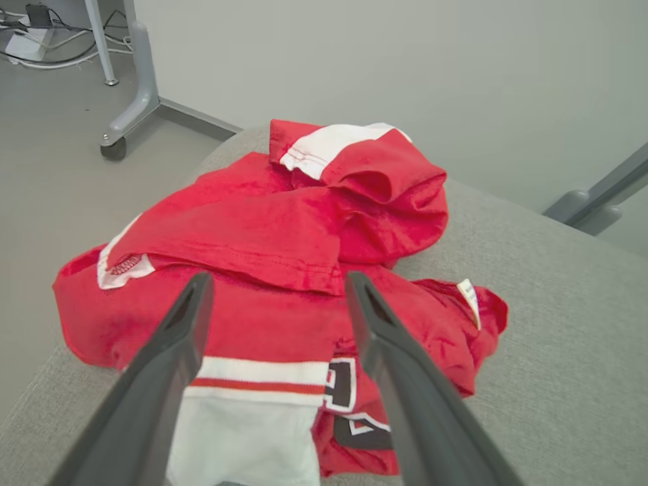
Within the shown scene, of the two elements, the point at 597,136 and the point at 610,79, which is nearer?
the point at 610,79

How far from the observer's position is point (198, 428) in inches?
4.91

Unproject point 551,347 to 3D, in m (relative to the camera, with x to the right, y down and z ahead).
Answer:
(0.176, 0.082, 0.270)

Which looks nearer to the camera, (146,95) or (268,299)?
(268,299)

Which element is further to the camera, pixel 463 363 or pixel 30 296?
pixel 30 296

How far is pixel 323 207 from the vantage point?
0.745 feet

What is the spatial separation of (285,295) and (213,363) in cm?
5.4

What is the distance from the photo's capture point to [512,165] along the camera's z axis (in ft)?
2.233

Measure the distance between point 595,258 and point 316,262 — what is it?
330mm

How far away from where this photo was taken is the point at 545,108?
59.1cm

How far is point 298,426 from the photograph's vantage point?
125 mm

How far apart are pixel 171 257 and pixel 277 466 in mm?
107

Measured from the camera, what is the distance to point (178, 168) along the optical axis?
78.8 centimetres

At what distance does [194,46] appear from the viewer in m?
0.688

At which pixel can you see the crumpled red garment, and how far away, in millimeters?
(273,229), 201 millimeters

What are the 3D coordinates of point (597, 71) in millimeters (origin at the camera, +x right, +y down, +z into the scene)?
(408, -258, 532)

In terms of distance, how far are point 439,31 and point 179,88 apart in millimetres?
573

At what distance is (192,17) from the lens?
2.102 ft
